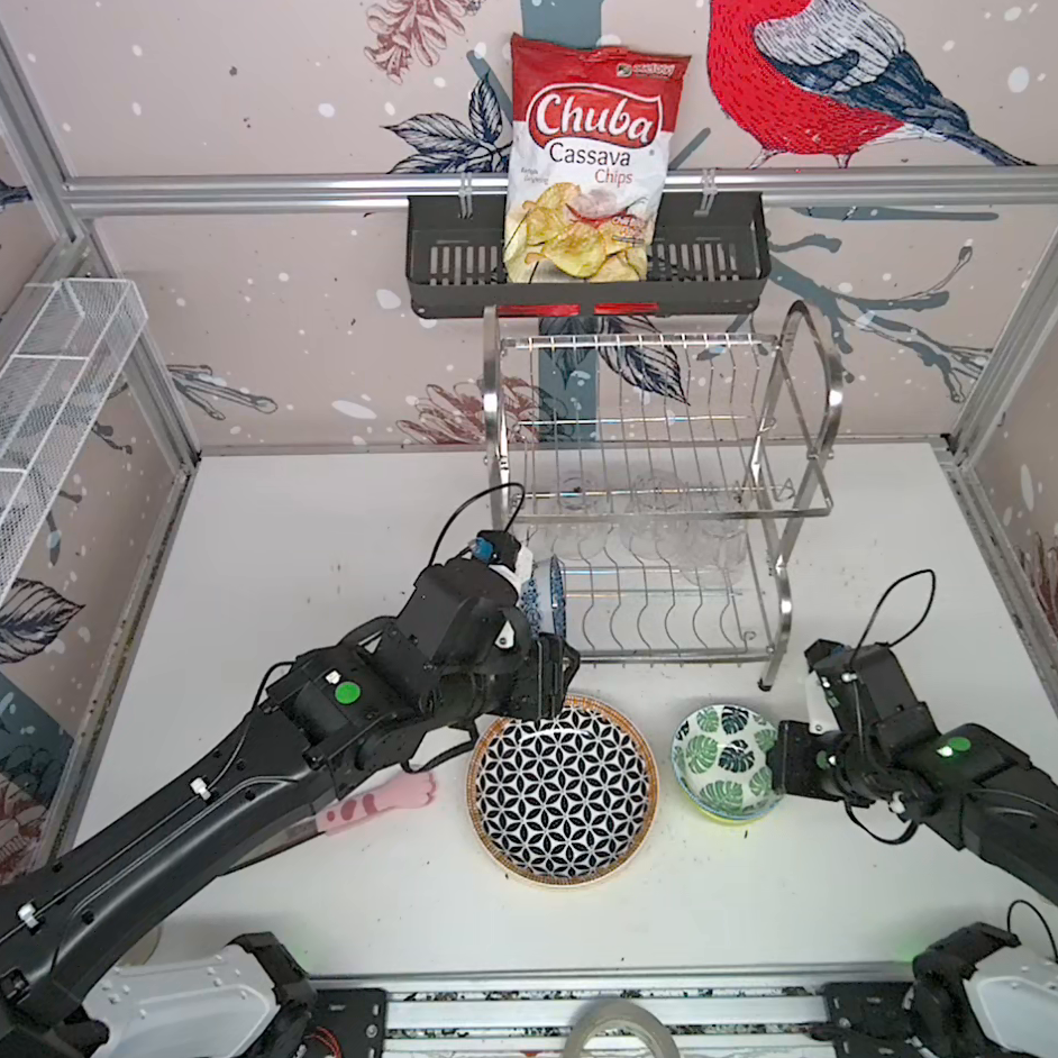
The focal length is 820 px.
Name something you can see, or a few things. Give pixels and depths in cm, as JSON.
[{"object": "grey tape roll", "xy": [584, 1020], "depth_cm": 72.0}, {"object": "Chuba cassava chips bag", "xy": [590, 124], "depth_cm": 84.2}]
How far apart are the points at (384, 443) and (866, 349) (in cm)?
72.1
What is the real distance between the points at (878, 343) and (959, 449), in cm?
25.0
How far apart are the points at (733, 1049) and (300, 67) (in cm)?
106.6
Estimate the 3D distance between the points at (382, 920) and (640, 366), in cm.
78.7
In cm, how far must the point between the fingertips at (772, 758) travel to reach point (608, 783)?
17.4
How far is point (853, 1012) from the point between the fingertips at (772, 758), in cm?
23.2
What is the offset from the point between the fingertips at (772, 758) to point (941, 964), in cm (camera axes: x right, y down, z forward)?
7.9, 10.7, -19.7
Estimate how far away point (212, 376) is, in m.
1.185
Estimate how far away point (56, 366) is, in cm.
89.5
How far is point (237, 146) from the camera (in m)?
0.924
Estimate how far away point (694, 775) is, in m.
0.863
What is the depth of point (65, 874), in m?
0.426
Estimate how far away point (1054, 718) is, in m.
0.957
